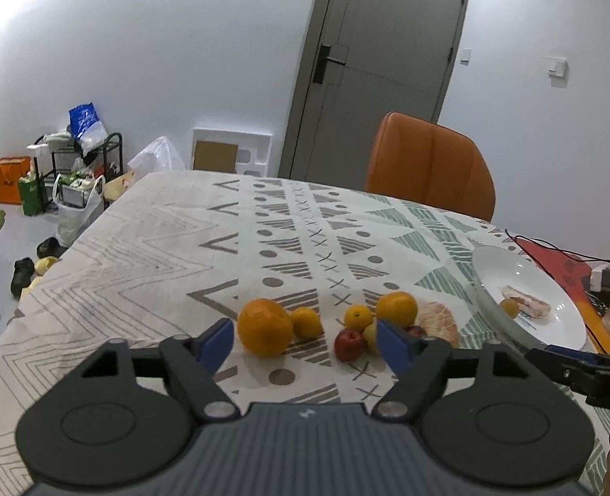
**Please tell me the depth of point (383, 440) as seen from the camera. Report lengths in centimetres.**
approx. 4.8 cm

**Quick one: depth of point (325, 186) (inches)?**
approx. 20.2 in

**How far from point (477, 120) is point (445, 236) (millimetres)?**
approx. 1209 mm

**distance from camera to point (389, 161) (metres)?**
approx. 0.691 m

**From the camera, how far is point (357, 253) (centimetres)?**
approx. 34.1 cm

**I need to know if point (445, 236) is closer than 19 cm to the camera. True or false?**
false

